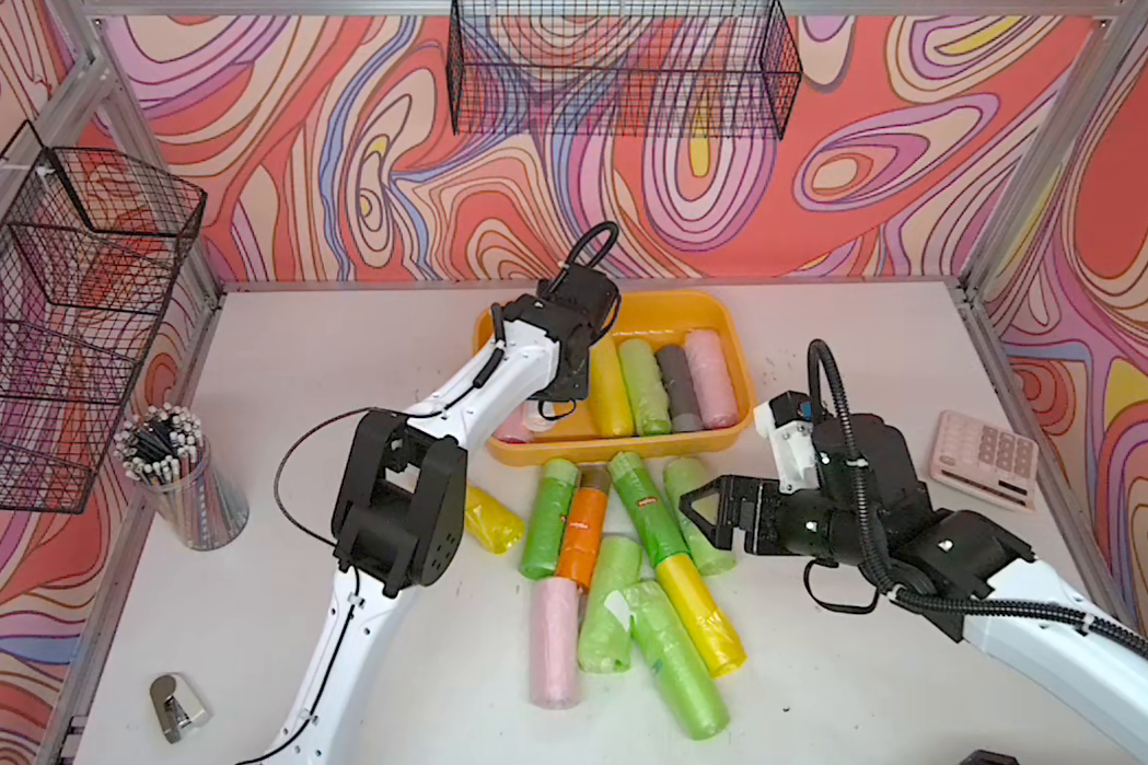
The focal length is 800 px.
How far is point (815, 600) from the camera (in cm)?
68.3
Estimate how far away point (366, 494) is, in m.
0.634
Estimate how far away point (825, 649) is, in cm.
89.6
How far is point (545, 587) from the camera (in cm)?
88.1
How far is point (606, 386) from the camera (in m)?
1.051
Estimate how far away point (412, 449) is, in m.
0.652
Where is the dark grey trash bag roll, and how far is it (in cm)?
(682, 403), 104.1 cm
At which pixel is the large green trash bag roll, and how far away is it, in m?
(687, 688), 0.814 m
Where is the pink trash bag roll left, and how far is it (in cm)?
(556, 603), 86.8 cm
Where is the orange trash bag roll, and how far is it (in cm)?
(577, 560), 91.8 cm
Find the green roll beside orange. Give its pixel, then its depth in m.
(552, 509), 0.949 m
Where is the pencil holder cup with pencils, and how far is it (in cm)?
(162, 448), 87.2 cm
